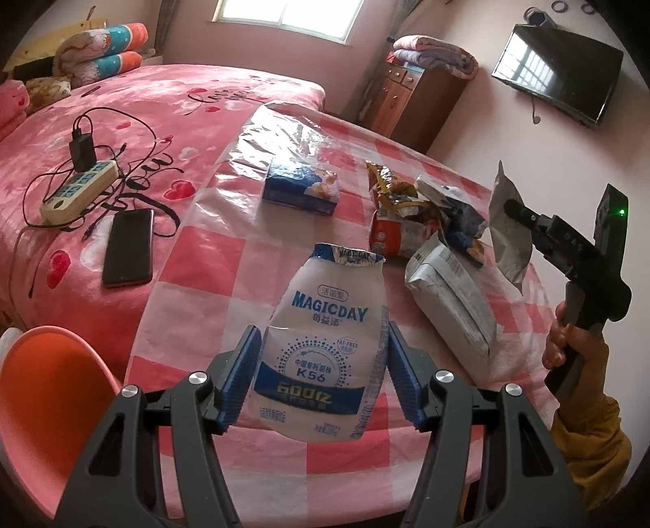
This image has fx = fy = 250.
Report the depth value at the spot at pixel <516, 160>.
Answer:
Around 30.2 in
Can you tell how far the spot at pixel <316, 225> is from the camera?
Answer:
Around 9.2 in
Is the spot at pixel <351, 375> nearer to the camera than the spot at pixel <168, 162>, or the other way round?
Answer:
The spot at pixel <351, 375>
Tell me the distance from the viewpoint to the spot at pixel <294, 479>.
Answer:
Around 4.0 in
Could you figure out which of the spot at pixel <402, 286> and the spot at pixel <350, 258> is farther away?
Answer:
The spot at pixel <402, 286>
